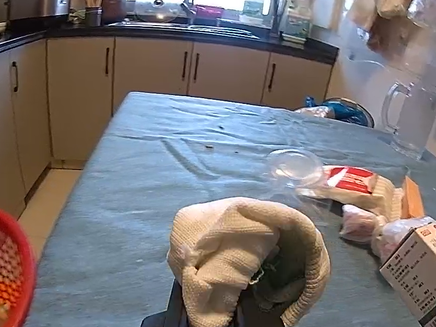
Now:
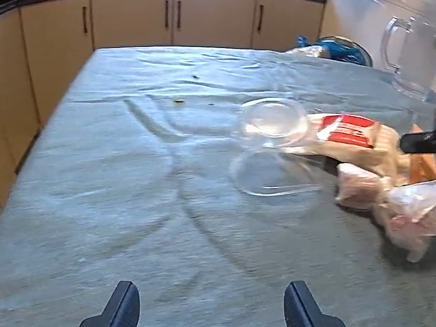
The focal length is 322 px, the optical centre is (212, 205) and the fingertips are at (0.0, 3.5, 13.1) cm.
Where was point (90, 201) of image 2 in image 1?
[141, 218]
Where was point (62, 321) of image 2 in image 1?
[122, 306]
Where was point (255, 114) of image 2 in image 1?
[281, 160]
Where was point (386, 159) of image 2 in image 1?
[382, 203]
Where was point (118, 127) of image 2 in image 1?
[158, 162]
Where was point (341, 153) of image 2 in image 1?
[344, 197]
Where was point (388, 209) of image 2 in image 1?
[382, 240]
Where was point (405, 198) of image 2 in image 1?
[396, 228]
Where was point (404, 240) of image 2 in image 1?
[394, 264]
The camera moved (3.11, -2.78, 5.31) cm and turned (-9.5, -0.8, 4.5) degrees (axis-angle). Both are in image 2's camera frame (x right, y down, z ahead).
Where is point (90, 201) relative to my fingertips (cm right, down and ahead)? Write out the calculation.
In image 1: (141, 218)
Lens distortion: too large to triangulate
Depth ≈ 23.0 cm
Right of the camera ≈ -9.2 cm
Down from the camera ≈ -0.3 cm
From the fingertips = (right, down, depth) - fingertips = (-9.2, -0.3, 23.0) - (0.0, 3.5, 13.1) = (-9.2, -3.8, 9.9) cm
If I closed now, would that point be between the fingertips? no
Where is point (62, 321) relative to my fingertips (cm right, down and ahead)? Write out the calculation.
In image 1: (122, 306)
Lens distortion: too large to triangulate
Depth ≈ 15.8 cm
Right of the camera ≈ -8.4 cm
Down from the camera ≈ 6.5 cm
From the fingertips = (right, down, depth) - fingertips = (-8.4, 6.5, 15.8) - (0.0, 3.5, 13.1) = (-8.4, 3.0, 2.7) cm
If I closed now, would that point be between the fingertips? no
